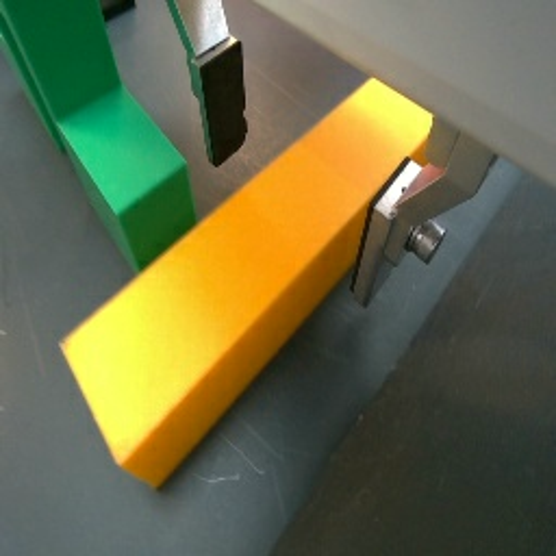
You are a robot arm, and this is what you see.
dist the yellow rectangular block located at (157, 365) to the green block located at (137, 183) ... 2.1in.
